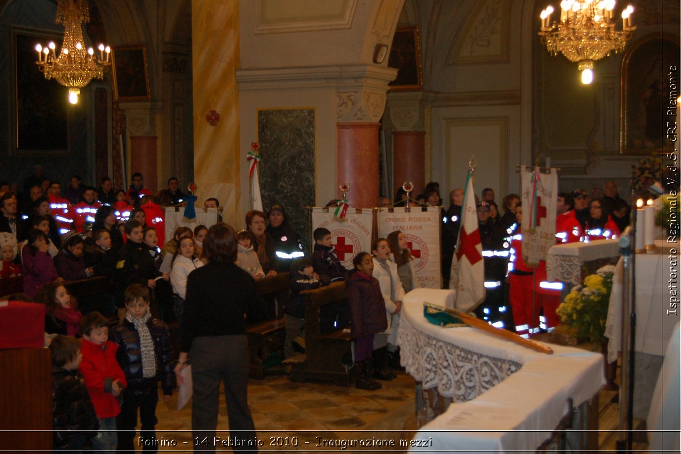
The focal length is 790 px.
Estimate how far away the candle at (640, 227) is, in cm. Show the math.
Opposite edges: (640, 208), (640, 252)
Actual size ≈ 31.7 cm
Size in pixels = 252 - 208 = 44 px
Distance = focal length * actual size / size in pixels = 790 * 31.7 / 44 = 569.2 cm
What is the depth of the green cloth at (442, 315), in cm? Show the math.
Opposite edges: (423, 311), (466, 325)
Actual size ≈ 25.0 cm
Size in pixels = sqrt((466 - 423)^2 + (325 - 311)^2) = 45 px
Distance = focal length * actual size / size in pixels = 790 * 25.0 / 45 = 438.9 cm
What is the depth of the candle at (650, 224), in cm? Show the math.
Opposite edges: (649, 199), (649, 249)
Actual size ≈ 35.7 cm
Size in pixels = 249 - 199 = 50 px
Distance = focal length * actual size / size in pixels = 790 * 35.7 / 50 = 564.1 cm
